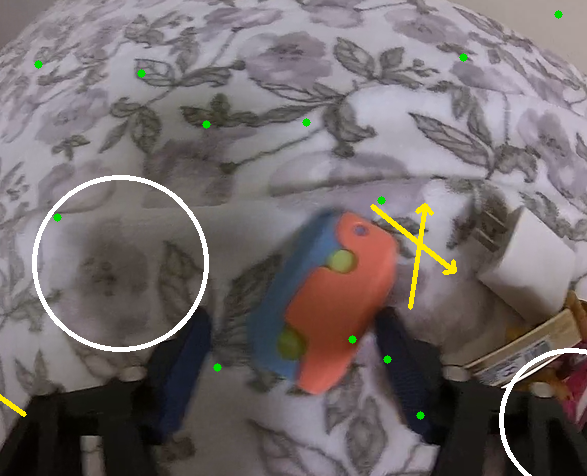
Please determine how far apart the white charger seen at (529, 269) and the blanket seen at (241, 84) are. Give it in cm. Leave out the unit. 19.2
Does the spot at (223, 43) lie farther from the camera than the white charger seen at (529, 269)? Yes
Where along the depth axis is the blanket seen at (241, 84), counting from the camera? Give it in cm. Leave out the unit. 18.3
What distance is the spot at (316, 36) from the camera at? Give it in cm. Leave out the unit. 20.3
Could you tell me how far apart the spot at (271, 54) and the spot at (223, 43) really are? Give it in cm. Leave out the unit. 4.2
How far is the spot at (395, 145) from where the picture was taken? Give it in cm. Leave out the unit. 16.3
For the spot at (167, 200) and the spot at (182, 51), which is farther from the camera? spot at (182, 51)
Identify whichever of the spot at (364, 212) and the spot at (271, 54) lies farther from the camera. spot at (271, 54)
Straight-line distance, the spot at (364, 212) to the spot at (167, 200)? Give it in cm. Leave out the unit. 9.8
